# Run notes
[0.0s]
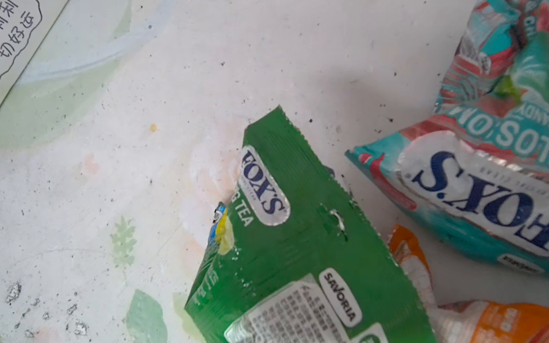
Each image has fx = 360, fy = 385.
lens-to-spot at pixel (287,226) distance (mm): 147
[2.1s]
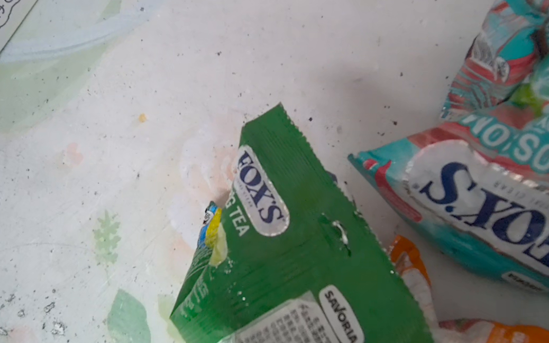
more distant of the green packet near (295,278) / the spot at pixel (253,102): spot at pixel (253,102)
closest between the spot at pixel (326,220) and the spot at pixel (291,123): spot at pixel (326,220)
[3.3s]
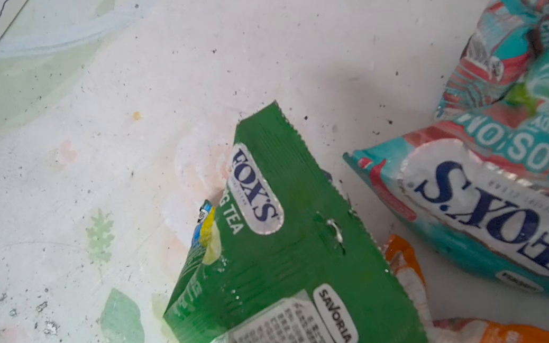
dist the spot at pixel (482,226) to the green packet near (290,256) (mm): 92
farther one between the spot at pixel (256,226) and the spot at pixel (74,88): spot at pixel (74,88)
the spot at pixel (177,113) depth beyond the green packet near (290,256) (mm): 118
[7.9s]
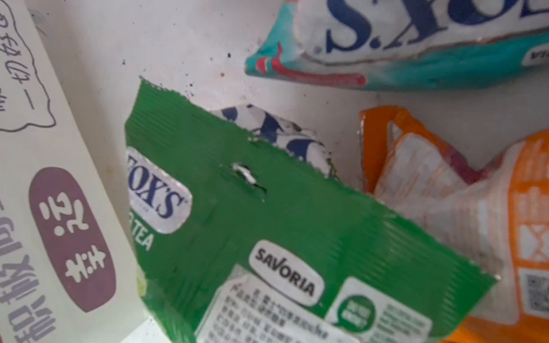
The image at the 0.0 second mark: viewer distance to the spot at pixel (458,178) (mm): 159
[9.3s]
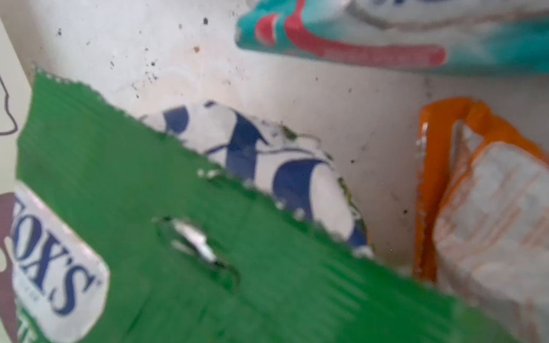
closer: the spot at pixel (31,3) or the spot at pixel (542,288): spot at pixel (542,288)
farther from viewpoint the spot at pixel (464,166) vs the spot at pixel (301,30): spot at pixel (464,166)
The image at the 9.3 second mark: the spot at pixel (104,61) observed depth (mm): 159
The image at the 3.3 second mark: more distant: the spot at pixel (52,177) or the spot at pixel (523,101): spot at pixel (52,177)
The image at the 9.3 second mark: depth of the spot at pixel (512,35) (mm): 69
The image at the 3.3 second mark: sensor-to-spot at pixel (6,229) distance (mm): 257
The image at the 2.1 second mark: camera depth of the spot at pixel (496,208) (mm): 149
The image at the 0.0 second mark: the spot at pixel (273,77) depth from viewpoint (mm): 256
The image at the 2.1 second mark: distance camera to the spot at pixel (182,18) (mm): 263
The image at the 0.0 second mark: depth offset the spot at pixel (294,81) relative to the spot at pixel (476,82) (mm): 59
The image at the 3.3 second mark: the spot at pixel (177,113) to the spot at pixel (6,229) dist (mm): 154
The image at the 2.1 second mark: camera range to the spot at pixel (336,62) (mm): 235
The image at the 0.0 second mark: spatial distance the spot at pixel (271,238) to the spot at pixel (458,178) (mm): 87
